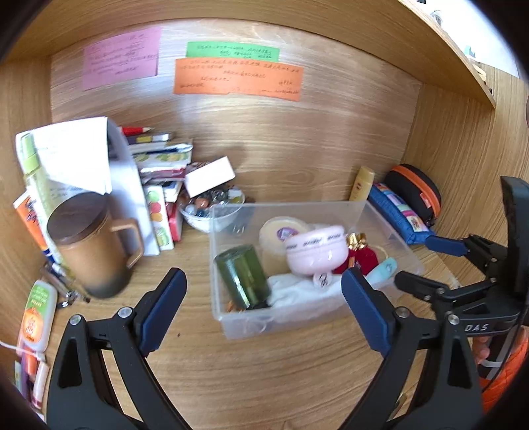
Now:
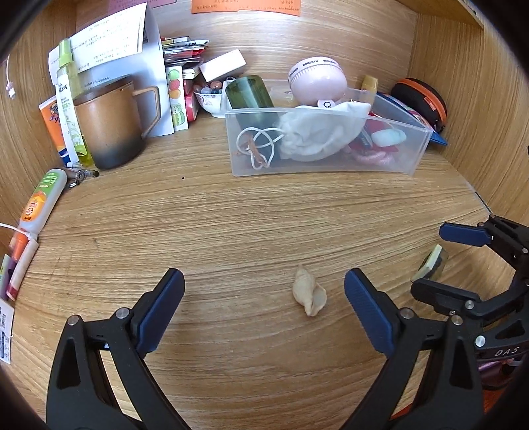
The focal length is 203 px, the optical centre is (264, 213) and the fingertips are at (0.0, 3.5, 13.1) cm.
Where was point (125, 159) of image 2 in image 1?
[114, 291]
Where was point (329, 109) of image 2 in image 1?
[324, 290]
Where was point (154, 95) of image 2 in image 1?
[134, 231]
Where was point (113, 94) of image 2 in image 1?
[90, 238]
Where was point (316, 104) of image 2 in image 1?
[312, 277]
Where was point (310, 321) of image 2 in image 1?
out of view
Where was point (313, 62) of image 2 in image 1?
[316, 241]
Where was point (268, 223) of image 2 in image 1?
[262, 389]
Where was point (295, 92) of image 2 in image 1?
[290, 266]
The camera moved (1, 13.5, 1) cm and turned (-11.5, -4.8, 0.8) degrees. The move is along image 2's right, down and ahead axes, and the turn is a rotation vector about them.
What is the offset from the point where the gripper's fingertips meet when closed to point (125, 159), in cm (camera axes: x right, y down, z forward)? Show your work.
Same point in image 1: (114, 291)
Lens distortion: too large to triangulate
Depth by eye ≈ 21.8 cm
Right of the camera ≈ -18.6 cm
Down from the camera ≈ -7.3 cm
From the fingertips = (right, down, depth) − fingertips = (-18.6, -7.3, 21.8) − (0.0, 3.5, 13.1) = (-18.6, -10.8, 8.7) cm
Between the fingers? no
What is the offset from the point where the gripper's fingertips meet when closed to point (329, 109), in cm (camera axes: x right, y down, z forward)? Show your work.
Same point in image 1: (324, 290)
Lens distortion: too large to triangulate
Depth by eye ≈ 16.5 cm
Right of the camera ≈ 6.1 cm
Down from the camera ≈ -9.7 cm
From the fingertips = (right, down, depth) − fingertips = (6.1, -9.7, 16.5) − (0.0, 3.5, 13.1) = (6.1, -13.2, 3.4) cm
Between the fingers? no
